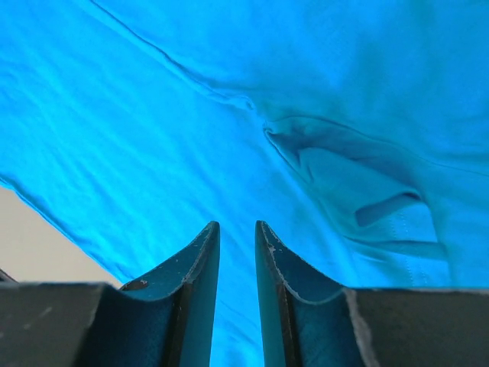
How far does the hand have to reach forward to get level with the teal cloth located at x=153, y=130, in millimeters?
Roughly 81 millimeters
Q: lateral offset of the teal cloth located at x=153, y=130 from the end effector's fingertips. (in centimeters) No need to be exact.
Left 6 centimeters
